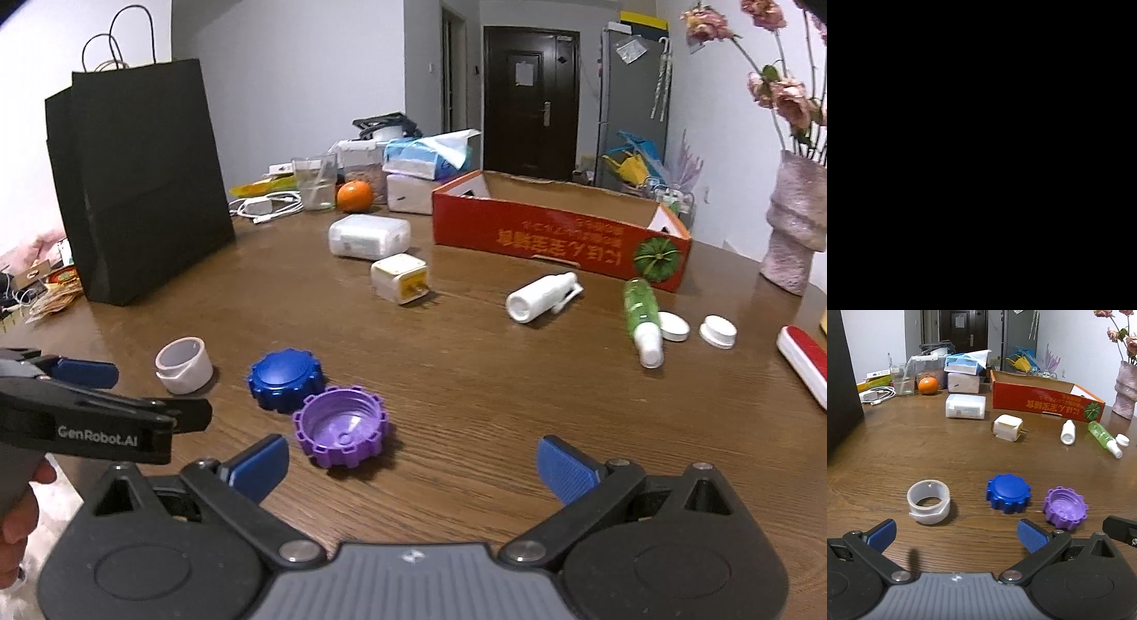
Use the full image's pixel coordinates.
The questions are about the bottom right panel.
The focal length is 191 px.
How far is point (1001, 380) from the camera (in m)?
0.611
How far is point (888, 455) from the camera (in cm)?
30.0
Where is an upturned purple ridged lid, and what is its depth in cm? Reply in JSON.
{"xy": [1065, 507], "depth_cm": 20.1}
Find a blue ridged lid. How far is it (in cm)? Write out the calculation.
Pixel: (1008, 493)
Edge pixels: (985, 493), (1031, 493)
Size in the image = 1031 - 985 = 46 px
Real size ~ 5.3 cm
Distance from the camera = focal length * real size / size in the image = 191 * 5.3 / 46 = 22.0 cm
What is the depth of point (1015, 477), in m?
0.227
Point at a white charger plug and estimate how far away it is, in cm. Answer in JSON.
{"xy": [1008, 427], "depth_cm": 31.8}
